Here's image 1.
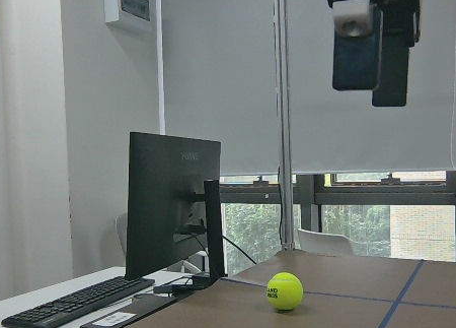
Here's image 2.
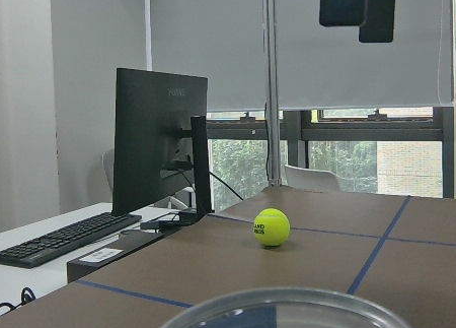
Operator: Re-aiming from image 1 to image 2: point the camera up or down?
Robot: down
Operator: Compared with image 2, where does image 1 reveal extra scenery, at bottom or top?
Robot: top
